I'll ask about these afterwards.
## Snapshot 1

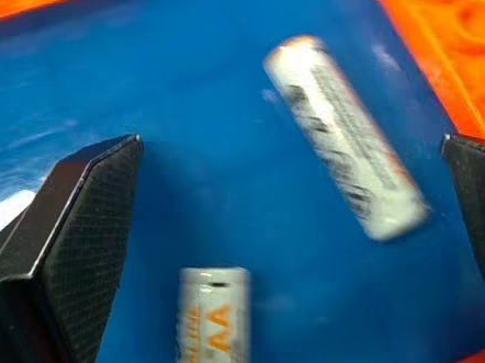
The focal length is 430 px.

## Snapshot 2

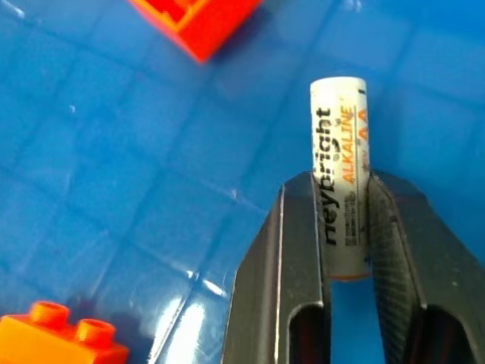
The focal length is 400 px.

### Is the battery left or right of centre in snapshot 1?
right

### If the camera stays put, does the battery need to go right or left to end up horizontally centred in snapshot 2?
left

